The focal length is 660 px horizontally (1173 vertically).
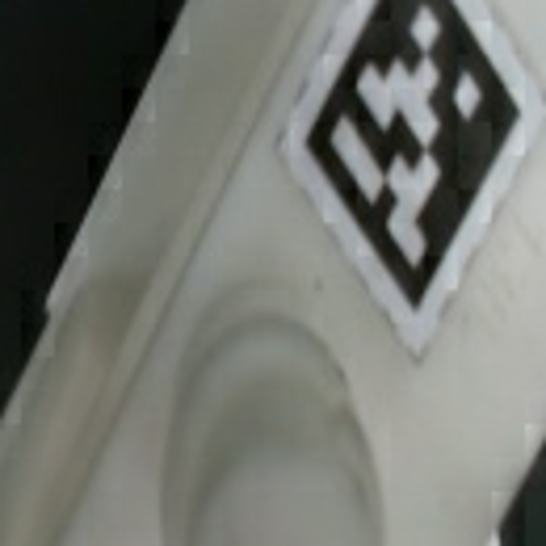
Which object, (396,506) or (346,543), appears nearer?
(346,543)

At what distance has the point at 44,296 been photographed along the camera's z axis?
8.67 inches

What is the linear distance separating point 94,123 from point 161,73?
1.00 inches

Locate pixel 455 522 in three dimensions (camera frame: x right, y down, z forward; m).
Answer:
(0.025, 0.019, 0.094)

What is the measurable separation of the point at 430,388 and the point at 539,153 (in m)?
0.022

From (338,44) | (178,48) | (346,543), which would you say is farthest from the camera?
(178,48)

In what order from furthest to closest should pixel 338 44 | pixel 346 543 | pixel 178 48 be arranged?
pixel 178 48 → pixel 338 44 → pixel 346 543

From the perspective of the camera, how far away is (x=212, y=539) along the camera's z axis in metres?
0.065

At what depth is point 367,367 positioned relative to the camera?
0.090 m

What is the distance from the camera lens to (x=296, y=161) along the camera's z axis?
3.40 inches

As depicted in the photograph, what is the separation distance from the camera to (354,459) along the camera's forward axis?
6.8 cm

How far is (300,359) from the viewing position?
76 mm

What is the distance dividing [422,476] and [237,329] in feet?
0.097

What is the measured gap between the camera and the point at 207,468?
0.070 meters

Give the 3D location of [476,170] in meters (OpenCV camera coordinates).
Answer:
(0.026, -0.008, 0.088)

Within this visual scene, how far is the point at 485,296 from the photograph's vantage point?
0.295 feet

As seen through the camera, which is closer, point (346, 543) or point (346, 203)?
point (346, 543)

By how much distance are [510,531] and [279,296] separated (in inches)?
7.36

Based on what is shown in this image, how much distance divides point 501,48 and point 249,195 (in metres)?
0.034

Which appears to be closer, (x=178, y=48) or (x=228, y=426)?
(x=228, y=426)

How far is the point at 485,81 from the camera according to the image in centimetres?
8.7

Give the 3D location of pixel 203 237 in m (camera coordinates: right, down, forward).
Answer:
(-0.009, -0.003, 0.087)
